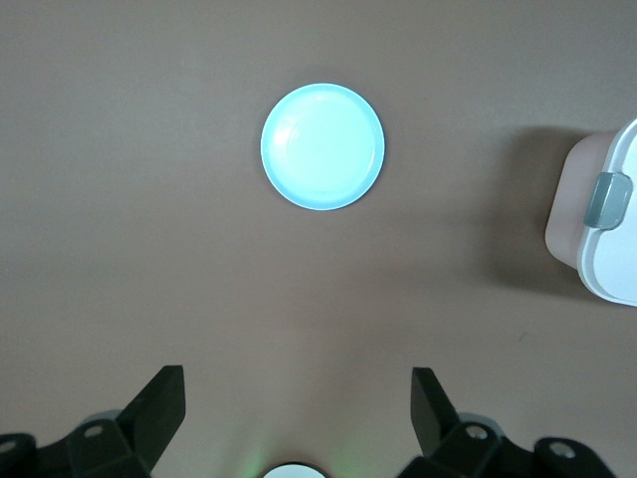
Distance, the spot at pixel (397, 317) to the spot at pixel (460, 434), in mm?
553 mm.
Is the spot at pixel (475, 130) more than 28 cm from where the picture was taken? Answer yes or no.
Yes.
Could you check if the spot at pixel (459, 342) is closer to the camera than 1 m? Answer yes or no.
Yes.
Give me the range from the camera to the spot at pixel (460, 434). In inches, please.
4.1 in.
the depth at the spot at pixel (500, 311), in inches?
25.1 in.
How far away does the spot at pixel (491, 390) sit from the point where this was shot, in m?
0.667 m.
